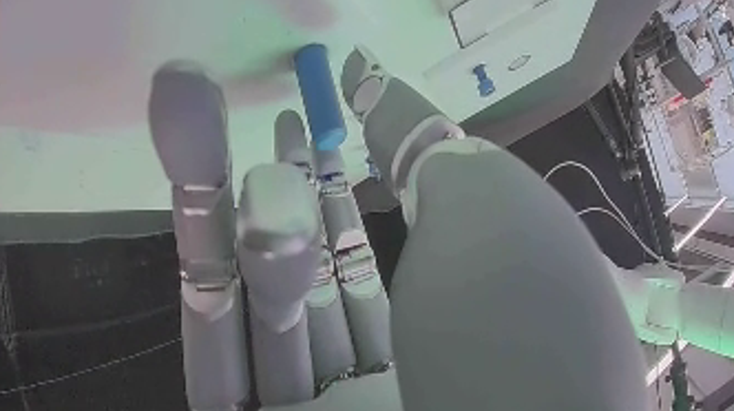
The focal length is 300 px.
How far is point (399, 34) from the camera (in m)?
0.163
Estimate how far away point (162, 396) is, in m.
0.495
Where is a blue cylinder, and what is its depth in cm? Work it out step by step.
Position in the image: (323, 116)
Edges: (308, 45), (332, 148)
Span in pixels = √((332 - 308)² + (148 - 45)²) = 106 px
Real span ≈ 4.4 cm
Depth = focal length · real span / span in pixels = 300 · 4.4 / 106 = 12.5 cm
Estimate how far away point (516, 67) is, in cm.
26.8
